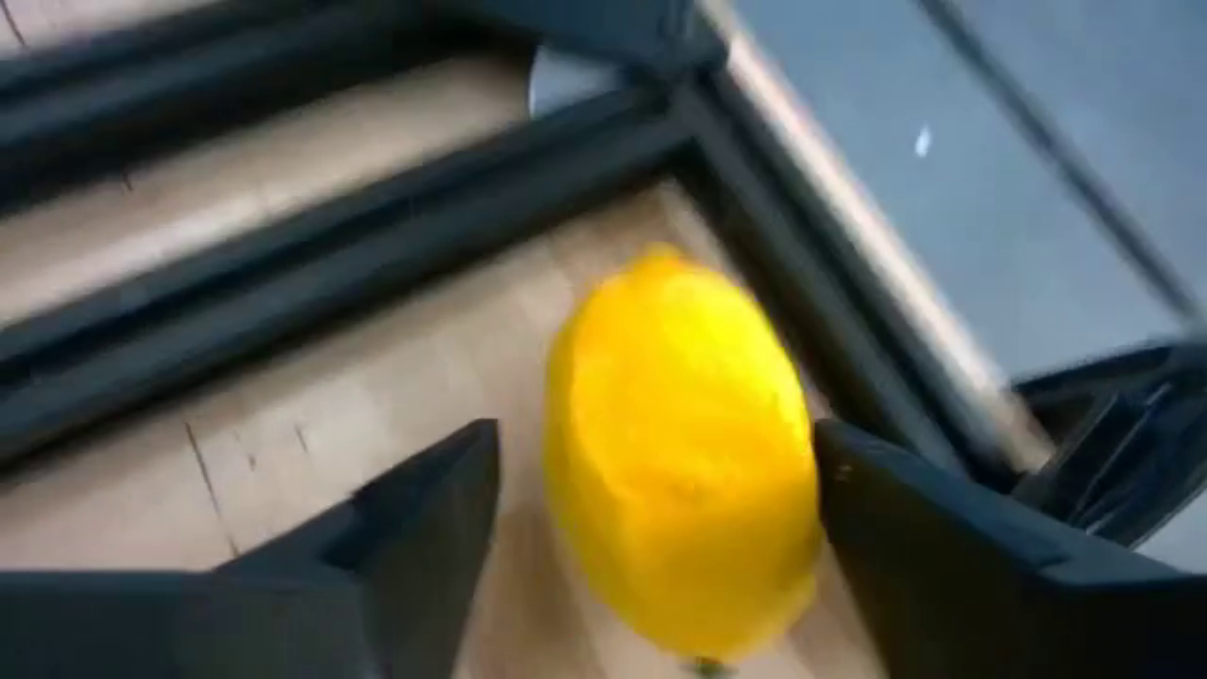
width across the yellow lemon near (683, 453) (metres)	0.043
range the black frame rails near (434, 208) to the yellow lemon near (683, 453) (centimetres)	7.5
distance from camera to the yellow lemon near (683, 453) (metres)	0.086
